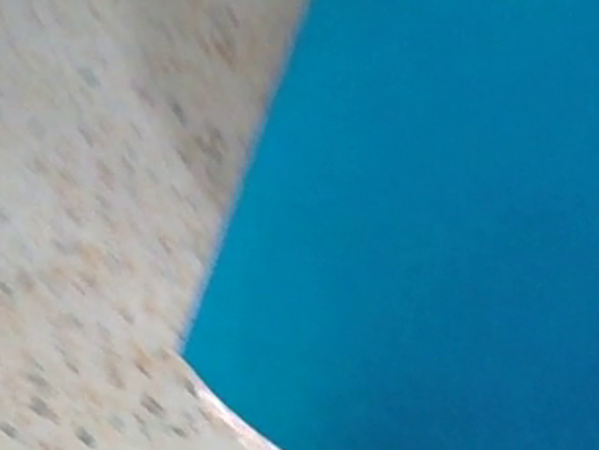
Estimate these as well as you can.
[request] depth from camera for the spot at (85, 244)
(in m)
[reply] Close to 0.176 metres.
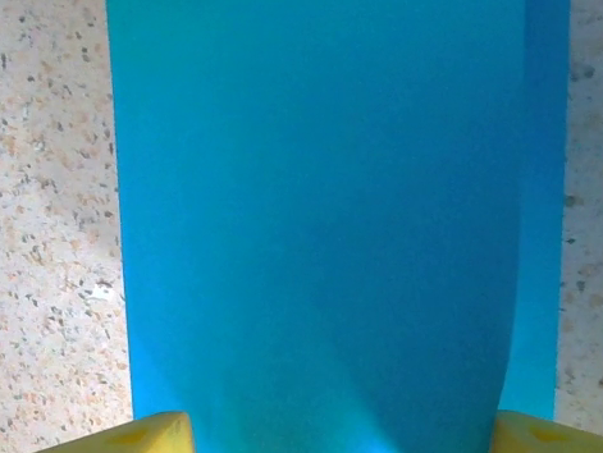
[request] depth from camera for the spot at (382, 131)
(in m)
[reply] Close to 0.093 metres.
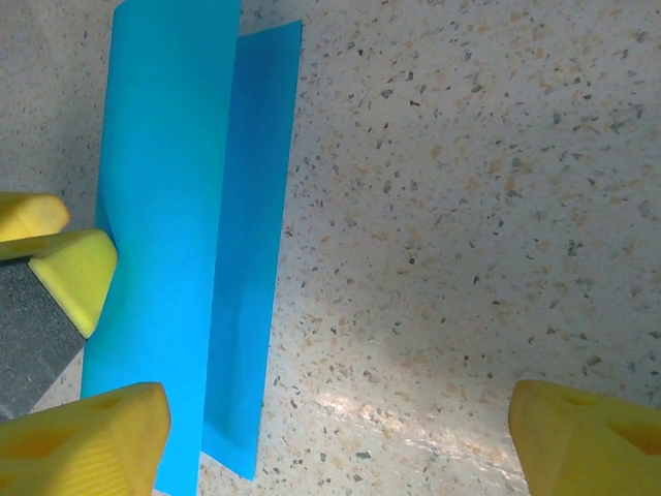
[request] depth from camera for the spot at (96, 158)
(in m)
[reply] Close to 0.251 metres.
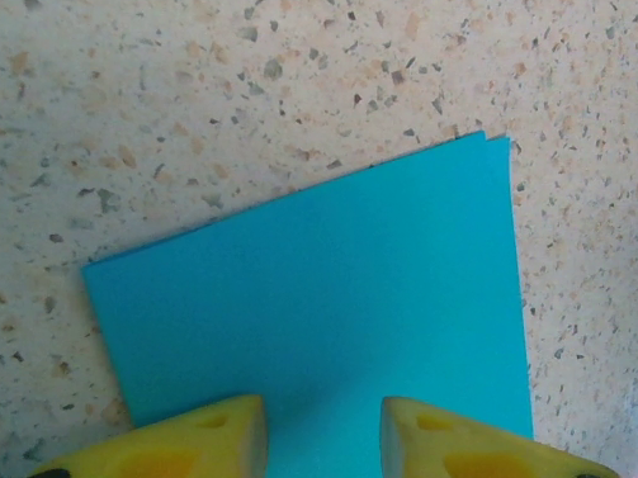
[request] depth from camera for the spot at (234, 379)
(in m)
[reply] Close to 0.091 metres.
